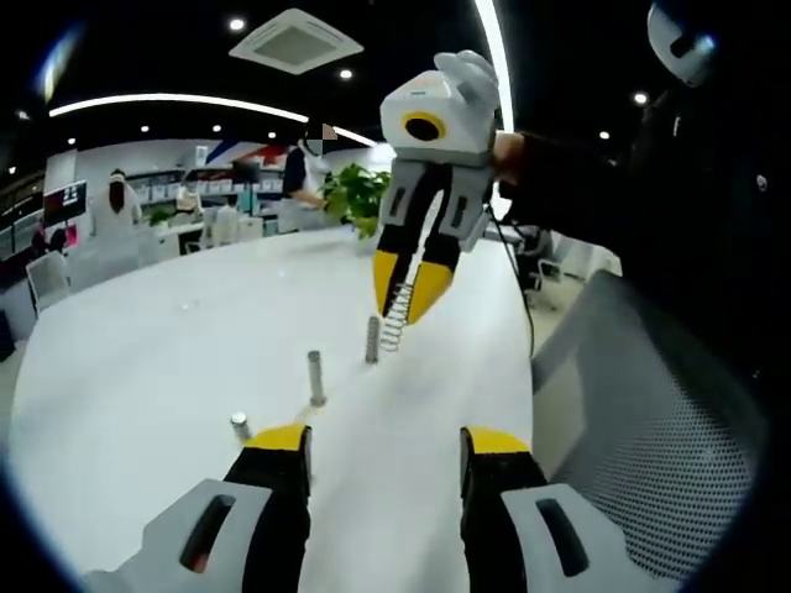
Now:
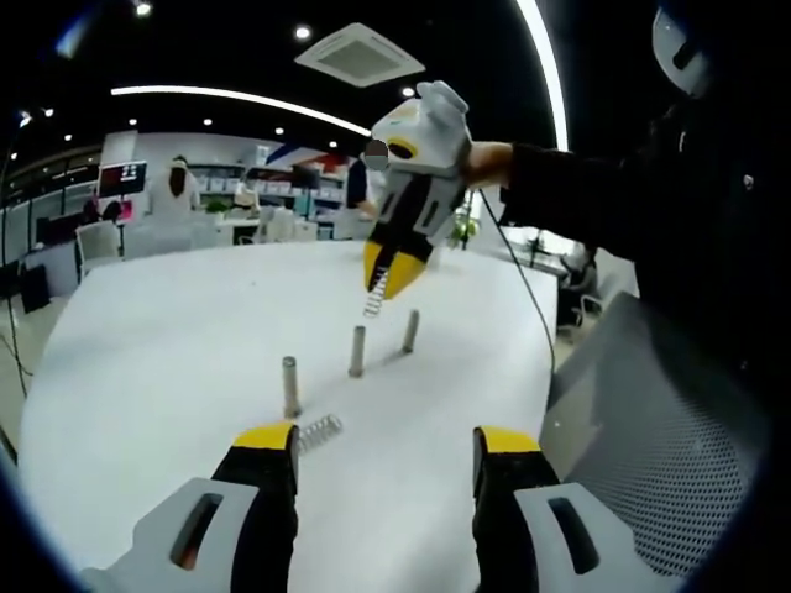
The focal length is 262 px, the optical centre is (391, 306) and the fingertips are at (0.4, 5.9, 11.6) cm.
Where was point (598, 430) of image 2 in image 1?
[585, 423]
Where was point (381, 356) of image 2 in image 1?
[345, 373]
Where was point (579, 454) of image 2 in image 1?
[565, 448]
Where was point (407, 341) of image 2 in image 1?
[370, 351]
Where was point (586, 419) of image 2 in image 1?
[575, 413]
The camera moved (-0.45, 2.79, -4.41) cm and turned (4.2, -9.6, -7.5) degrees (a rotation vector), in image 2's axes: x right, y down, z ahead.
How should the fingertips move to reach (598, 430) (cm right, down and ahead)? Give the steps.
Match in image 1: (585, 423)
Lens distortion: too large to triangulate
Depth ≈ 17.0 cm
Right of the camera ≈ 19.9 cm
Down from the camera ≈ 11.9 cm
From the fingertips = (right, down, depth) - fingertips = (19.9, 11.9, 17.0) - (0.4, 5.9, 11.6) = (19.5, 6.0, 5.4) cm
If I closed now, would that point be between the fingertips? no
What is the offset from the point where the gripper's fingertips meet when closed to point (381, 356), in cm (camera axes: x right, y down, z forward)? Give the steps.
Match in image 1: (345, 373)
Lens distortion: small
Corrected for the turn = (345, 373) rotated by (-4.2, 9.6, 7.5) degrees = (379, 389)
Parallax in y = 389 - 356 = 33 px
Pixels from centre = 389 - 306 = 83 px
Depth = (focal length · move down - pixels from centre · move ahead) / parallax = (262 · 2.79 - 83 · (-4.41)) / 33 = (730.98 - (-366.03)) / 33 = 1097.01 / 33 = 33.2 cm
Right of the camera = (x - centre x) · depth / focal length = (381 - 391) · 33.2 / 262 = -1.3 cm
Down from the camera = (y - centre y) · depth / focal length = (356 - 306) · 33.2 / 262 = 6.3 cm
From the fingertips = (right, down, depth) - fingertips = (-1.3, 6.3, 33.2) - (0.4, 5.9, 11.6) = (-1.7, 0.4, 21.6) cm
If I closed now, would that point be between the fingertips? no
